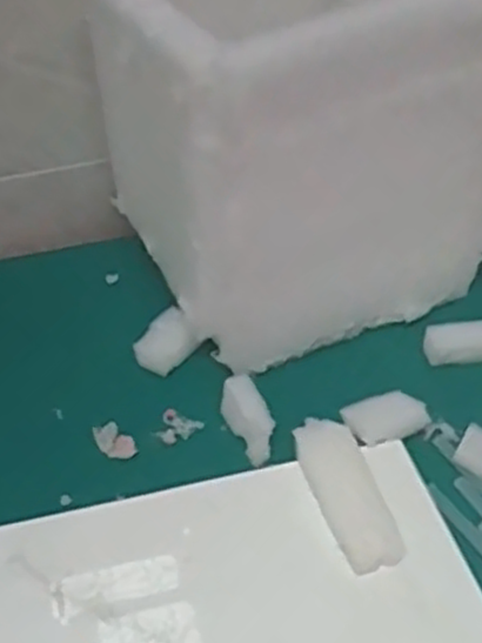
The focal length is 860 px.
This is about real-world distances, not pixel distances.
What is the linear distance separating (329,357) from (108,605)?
0.239 m

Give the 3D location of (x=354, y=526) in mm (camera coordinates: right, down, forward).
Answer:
(65, 117, 489)

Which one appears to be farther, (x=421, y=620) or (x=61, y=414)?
(x=61, y=414)

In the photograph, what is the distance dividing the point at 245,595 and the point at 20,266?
0.357 m

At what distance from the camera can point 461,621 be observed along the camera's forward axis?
0.446 metres

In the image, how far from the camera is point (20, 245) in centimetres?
74.2

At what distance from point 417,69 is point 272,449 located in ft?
0.789

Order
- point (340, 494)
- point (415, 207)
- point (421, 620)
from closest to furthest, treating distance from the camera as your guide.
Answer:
point (421, 620), point (340, 494), point (415, 207)

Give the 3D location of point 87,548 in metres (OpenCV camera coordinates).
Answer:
(-0.086, 0.128, 0.478)

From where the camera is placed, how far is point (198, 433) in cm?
55.5

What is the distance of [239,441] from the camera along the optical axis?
0.550 m

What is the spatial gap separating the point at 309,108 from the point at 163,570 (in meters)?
0.268

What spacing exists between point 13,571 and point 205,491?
0.119 meters

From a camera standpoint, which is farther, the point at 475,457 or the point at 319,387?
the point at 319,387

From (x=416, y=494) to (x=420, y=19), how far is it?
26.7 centimetres

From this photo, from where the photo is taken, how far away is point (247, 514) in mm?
498

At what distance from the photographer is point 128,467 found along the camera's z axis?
536 mm

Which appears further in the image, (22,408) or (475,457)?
(22,408)

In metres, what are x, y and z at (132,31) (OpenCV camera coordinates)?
(-0.065, -0.173, 0.513)

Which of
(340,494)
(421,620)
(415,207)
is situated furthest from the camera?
(415,207)

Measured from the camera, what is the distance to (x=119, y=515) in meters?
0.497

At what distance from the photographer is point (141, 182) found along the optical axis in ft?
1.995

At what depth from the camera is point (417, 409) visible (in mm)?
551
